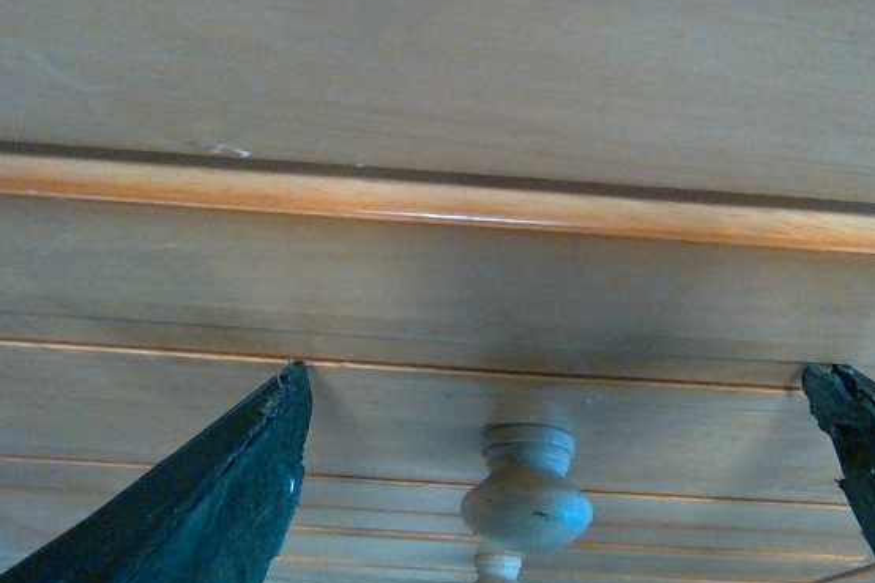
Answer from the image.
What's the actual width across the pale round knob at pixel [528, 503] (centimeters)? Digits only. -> 1.9
